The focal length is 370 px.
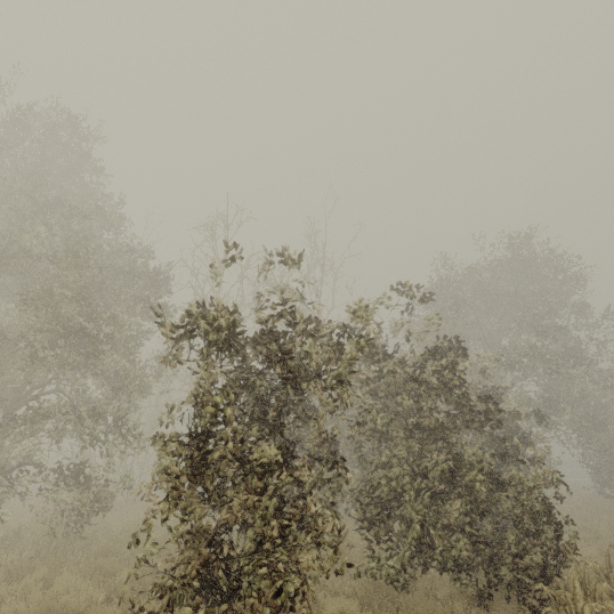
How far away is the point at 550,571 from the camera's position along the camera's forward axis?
6.55 metres

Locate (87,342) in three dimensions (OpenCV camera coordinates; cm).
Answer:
(-645, 104, 1056)

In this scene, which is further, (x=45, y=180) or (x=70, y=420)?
(x=45, y=180)

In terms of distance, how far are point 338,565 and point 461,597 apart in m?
3.43

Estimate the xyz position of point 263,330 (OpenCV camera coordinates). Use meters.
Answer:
(-0.67, 0.34, 5.49)

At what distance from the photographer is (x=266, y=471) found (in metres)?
4.58

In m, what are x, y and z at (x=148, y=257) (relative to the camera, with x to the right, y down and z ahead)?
(-6.15, -1.94, 13.89)

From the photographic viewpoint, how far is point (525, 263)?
19.1 metres

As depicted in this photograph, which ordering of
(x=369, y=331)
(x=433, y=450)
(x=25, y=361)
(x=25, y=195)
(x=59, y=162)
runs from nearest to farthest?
(x=369, y=331), (x=433, y=450), (x=25, y=361), (x=25, y=195), (x=59, y=162)

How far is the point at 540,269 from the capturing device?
20.3 m

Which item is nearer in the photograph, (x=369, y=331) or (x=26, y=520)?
(x=369, y=331)

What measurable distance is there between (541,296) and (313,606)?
17.6 metres

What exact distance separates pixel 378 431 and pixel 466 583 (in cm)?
318

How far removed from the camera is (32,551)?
32.6ft

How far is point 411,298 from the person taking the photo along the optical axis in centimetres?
823

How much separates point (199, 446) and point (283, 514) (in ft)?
5.51

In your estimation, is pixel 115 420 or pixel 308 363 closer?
pixel 308 363

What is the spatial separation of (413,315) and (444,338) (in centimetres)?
1272

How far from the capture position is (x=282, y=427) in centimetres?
539

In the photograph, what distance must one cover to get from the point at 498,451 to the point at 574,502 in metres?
15.7

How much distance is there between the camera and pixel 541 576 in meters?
6.79

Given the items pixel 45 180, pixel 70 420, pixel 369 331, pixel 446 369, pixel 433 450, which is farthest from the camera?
pixel 45 180
